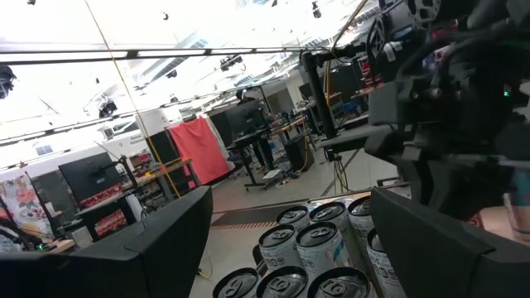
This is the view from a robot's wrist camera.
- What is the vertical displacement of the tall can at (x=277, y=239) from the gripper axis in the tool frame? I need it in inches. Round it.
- That's 7 inches down, gripper frame.
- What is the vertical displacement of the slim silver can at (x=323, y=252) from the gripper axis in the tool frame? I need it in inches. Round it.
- That's 6 inches down, gripper frame.
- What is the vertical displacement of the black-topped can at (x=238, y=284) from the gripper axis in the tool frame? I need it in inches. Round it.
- That's 7 inches down, gripper frame.
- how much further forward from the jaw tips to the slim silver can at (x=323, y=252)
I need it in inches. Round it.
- Something like 6 inches.
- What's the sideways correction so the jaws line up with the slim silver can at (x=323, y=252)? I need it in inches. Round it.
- From here, 2 inches to the right.
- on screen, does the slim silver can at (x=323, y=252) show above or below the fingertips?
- In the picture, the slim silver can at (x=323, y=252) is below the fingertips.
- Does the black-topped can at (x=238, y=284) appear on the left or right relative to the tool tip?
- My answer: left.
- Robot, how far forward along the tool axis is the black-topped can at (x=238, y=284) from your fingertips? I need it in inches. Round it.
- 5 inches ahead.
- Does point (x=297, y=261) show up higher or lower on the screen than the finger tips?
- Point (x=297, y=261) is lower in the camera image.
